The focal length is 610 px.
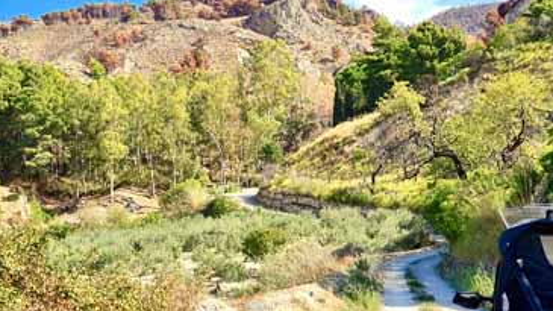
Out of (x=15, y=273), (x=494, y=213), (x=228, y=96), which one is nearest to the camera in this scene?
(x=15, y=273)

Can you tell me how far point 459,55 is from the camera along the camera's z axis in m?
67.4

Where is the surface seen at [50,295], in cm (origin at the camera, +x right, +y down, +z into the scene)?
(-202, 125, 533)

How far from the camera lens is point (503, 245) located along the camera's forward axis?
3.53m

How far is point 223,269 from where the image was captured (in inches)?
699

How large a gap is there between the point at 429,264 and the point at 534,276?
17097 mm

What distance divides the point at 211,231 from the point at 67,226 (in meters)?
20.0

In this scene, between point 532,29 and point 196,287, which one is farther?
point 532,29

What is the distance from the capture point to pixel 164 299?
7200 millimetres

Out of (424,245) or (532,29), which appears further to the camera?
(532,29)

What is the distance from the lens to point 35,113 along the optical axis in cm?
5913

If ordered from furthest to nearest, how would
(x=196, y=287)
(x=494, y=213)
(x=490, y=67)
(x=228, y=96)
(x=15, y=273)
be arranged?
1. (x=228, y=96)
2. (x=490, y=67)
3. (x=494, y=213)
4. (x=196, y=287)
5. (x=15, y=273)

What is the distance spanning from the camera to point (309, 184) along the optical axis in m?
49.3

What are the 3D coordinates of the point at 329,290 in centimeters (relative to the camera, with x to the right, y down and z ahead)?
(117, 300, 1337)

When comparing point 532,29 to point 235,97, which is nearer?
point 532,29

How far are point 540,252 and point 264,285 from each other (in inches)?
453

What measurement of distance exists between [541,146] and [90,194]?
47432mm

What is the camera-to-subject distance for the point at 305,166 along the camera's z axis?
211ft

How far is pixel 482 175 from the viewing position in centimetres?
2073

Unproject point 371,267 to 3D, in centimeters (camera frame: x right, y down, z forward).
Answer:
(271, 321, 1723)

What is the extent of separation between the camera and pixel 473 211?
17807mm

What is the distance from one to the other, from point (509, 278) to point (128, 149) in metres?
61.2

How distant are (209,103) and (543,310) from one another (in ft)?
226
